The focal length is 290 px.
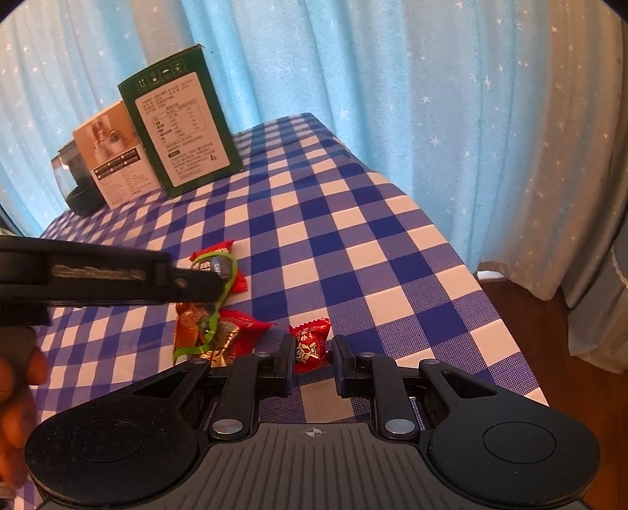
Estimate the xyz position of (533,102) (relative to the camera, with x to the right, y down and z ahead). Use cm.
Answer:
(61.5, -47.3, 53.9)

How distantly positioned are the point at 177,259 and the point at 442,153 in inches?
26.47

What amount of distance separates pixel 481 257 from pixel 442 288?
94.3 cm

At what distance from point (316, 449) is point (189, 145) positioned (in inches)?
16.73

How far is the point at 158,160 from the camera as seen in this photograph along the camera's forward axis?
371 millimetres

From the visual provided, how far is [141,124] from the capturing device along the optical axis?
12.81 inches

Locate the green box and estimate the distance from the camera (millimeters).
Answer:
(182,121), 343 millimeters

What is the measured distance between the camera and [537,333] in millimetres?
876

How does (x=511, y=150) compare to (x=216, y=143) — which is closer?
(x=216, y=143)

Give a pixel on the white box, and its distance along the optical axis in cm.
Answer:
[114, 156], 41.4 cm

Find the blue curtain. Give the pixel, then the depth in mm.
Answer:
(392,79), 556 mm

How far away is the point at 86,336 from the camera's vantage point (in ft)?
0.81

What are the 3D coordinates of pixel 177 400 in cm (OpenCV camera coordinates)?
(-3.4, 3.2, 6.3)

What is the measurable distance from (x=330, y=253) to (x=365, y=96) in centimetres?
55.7

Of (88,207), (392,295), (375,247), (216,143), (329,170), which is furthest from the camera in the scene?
(88,207)

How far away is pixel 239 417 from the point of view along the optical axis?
60mm

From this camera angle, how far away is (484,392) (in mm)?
67

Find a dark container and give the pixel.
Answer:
[72, 181]

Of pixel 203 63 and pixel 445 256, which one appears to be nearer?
pixel 445 256

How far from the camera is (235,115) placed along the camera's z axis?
63.8 centimetres

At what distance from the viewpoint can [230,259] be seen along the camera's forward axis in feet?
0.82
